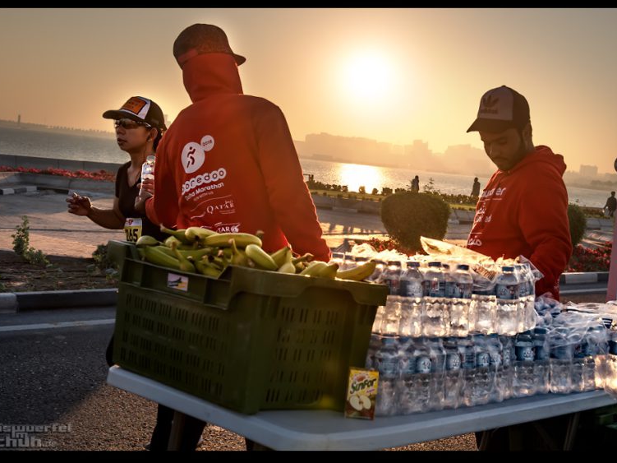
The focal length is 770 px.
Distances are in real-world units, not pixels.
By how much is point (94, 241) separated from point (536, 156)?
1280cm

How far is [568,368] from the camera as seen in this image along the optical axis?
12.0ft

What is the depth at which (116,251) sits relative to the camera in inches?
125

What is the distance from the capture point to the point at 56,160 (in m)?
41.7

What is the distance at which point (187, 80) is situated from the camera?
393cm

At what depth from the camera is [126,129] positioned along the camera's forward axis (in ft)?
16.1

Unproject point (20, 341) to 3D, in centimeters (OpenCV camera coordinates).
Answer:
(-298, 114, 794)

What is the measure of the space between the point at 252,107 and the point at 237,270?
3.93 feet

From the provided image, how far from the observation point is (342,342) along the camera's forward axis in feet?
9.60

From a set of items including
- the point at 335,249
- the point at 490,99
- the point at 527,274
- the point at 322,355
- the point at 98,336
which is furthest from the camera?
the point at 335,249

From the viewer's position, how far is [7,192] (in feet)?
84.6

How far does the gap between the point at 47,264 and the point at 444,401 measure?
9.86 meters

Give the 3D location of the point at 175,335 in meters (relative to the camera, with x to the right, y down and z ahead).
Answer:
(-0.51, 0.40, 2.92)

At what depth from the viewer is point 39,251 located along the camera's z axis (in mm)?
12090

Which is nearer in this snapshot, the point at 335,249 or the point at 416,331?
the point at 416,331

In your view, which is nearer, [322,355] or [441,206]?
[322,355]

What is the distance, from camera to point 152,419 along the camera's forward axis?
20.3 ft

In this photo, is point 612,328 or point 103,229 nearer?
point 612,328

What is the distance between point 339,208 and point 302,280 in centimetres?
3111

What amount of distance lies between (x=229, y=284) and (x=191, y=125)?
1.31 meters

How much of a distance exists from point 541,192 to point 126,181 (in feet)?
8.58

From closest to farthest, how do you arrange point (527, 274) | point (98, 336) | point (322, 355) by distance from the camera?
point (322, 355), point (527, 274), point (98, 336)

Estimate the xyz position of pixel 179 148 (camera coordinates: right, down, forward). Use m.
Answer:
(-0.64, -0.41, 3.80)
